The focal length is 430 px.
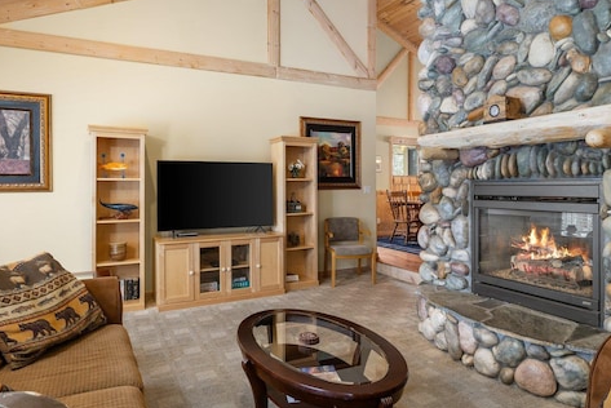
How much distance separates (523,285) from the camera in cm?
300

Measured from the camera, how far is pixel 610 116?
2127 mm

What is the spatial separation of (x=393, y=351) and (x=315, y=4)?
4.68 m

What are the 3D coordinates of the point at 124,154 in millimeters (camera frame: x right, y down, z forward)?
(-1845, -512, 4451)

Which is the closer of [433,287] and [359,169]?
[433,287]

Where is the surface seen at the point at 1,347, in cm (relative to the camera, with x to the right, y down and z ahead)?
(-130, 62, 191)

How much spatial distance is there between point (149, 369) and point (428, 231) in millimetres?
2448

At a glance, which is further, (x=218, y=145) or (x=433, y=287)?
(x=218, y=145)

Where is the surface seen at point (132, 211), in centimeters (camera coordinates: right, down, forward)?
(-171, 7, 433)

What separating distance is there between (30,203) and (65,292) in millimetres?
2408

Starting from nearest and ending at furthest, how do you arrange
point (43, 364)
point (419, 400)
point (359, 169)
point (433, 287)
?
point (43, 364) → point (419, 400) → point (433, 287) → point (359, 169)

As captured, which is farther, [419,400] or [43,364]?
[419,400]

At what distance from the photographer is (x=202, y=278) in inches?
179

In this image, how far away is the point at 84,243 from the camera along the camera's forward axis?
4381 mm

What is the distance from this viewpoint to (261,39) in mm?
5115

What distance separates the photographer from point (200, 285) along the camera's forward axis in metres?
4.49

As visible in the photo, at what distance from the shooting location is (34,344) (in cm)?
197

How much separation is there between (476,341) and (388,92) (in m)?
6.85

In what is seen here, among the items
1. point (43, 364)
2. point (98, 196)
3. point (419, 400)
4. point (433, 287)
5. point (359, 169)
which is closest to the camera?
point (43, 364)

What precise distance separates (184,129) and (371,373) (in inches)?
143

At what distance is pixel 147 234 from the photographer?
463 centimetres

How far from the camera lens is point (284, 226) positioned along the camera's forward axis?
491 cm

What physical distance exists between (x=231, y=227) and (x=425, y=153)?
2.37m
